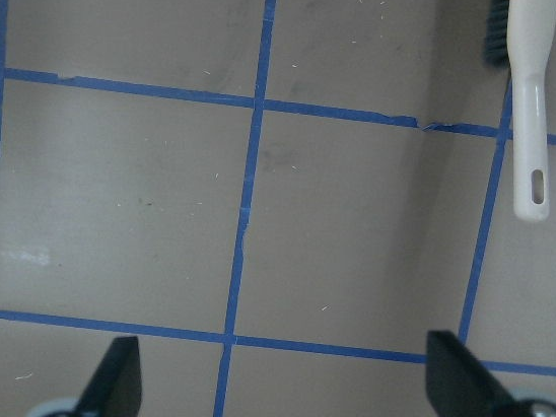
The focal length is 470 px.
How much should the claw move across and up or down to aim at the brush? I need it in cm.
Right 21.2 cm and up 15.2 cm

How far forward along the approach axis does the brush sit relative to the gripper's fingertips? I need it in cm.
Approximately 24.3 cm

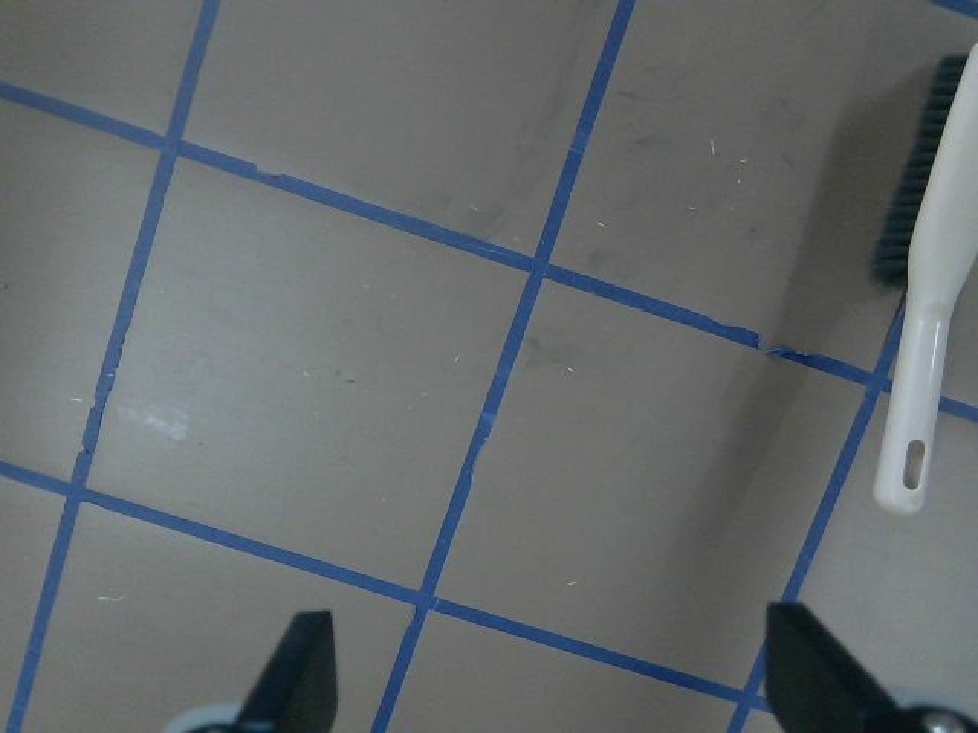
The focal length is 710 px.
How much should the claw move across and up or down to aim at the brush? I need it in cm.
Right 23.4 cm and up 10.3 cm

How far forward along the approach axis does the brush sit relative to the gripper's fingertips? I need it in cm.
Approximately 25.6 cm

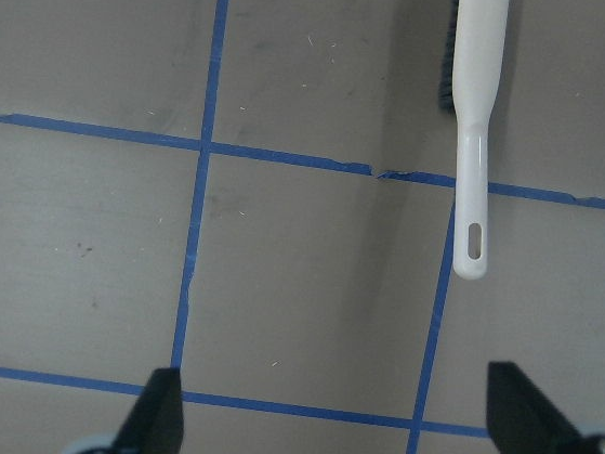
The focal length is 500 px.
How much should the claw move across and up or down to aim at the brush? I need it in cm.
Right 12.7 cm and up 13.8 cm

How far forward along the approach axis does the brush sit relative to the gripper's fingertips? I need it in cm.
Approximately 25.2 cm

